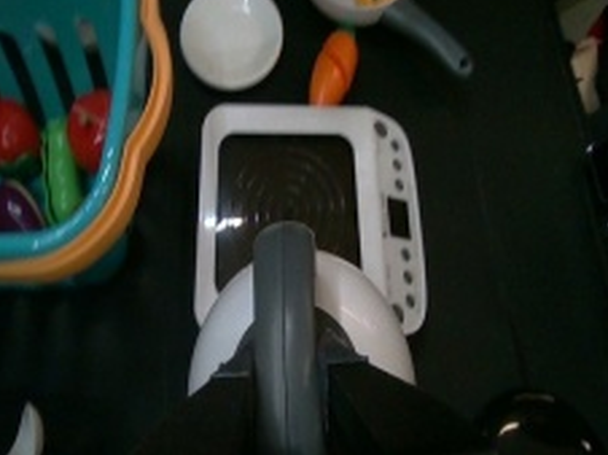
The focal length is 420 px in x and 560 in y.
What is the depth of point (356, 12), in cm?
39.7
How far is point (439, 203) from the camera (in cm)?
37.3
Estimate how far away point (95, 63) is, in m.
0.35
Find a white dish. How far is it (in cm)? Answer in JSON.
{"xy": [235, 33], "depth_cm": 40.8}
